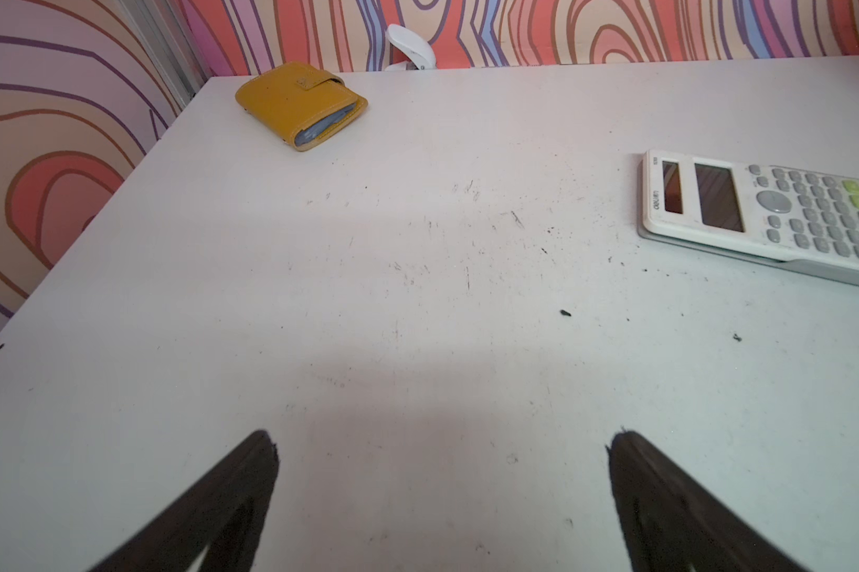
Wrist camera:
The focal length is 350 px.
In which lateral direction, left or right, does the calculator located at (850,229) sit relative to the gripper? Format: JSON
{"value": "right"}
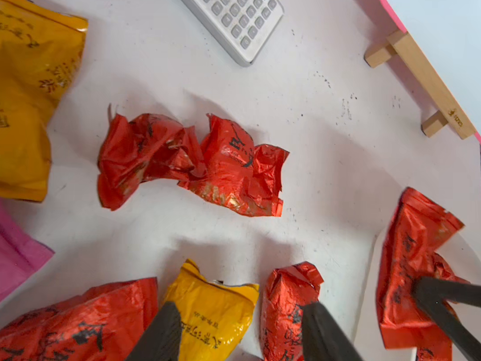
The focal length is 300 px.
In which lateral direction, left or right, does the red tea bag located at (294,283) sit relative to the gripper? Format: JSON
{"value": "right"}
